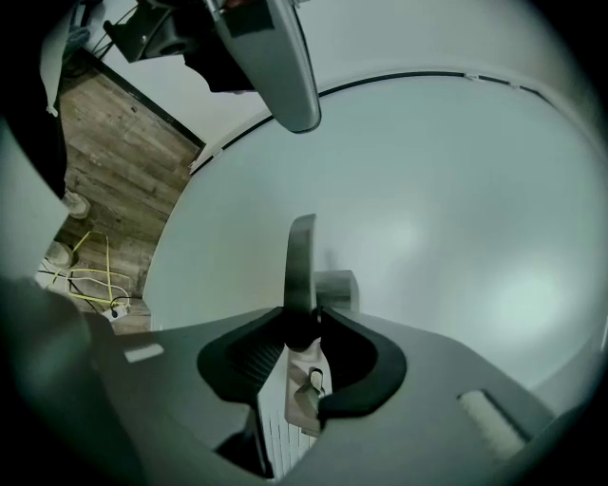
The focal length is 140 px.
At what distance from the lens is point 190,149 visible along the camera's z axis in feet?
2.606

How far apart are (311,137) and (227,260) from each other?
0.404m

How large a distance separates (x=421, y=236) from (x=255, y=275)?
302mm

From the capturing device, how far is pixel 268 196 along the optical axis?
342 mm

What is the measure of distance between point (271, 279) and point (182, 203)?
809 mm

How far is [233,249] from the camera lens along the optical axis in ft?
1.094

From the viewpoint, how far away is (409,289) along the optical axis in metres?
0.166

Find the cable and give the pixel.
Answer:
(89, 276)

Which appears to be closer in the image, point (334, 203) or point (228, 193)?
point (334, 203)

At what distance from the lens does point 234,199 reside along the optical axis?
1.335 feet

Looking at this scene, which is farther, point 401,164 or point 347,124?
point 347,124

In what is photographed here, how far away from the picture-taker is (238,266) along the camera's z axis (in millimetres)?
306

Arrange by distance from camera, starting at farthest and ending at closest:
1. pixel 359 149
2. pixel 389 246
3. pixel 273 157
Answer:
pixel 273 157
pixel 359 149
pixel 389 246

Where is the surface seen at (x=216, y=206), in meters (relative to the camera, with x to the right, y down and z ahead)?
(-0.308, -0.117, 0.449)

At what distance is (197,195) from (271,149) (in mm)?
456

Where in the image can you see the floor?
(104,160)

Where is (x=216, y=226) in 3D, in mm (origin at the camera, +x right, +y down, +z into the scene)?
(-274, -42, 404)

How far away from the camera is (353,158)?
0.273m

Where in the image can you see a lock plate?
(307, 389)

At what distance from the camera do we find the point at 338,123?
0.330m
